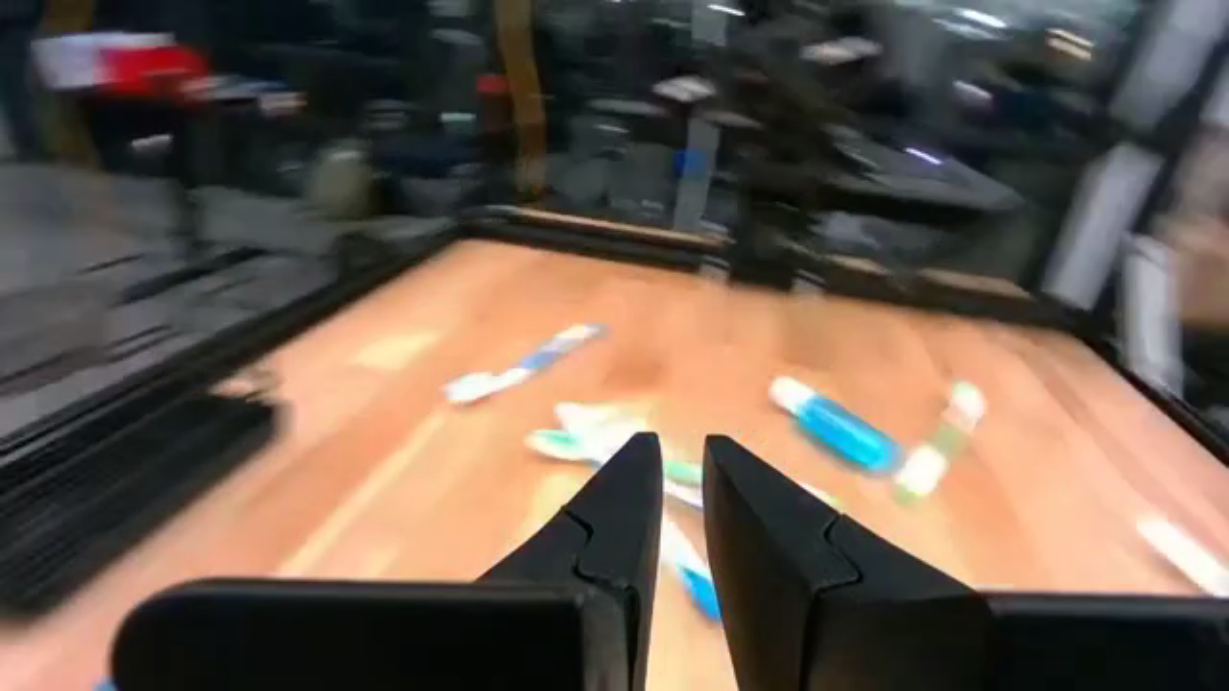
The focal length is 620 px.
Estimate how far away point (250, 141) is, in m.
3.61
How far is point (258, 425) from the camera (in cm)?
36.0
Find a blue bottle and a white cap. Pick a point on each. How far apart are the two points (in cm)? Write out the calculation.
Blue bottle: at (830, 423), depth ≈ 42.5 cm
White cap: at (792, 392), depth ≈ 46.1 cm
Gap across the image ≈ 2.5 cm
Depth gap = 46.1 − 42.5 = 3.6 cm
Total distance = √(gap across the image² + depth gap²) = √(2.5² + 3.6²) = 4.4 cm
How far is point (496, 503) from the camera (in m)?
0.34
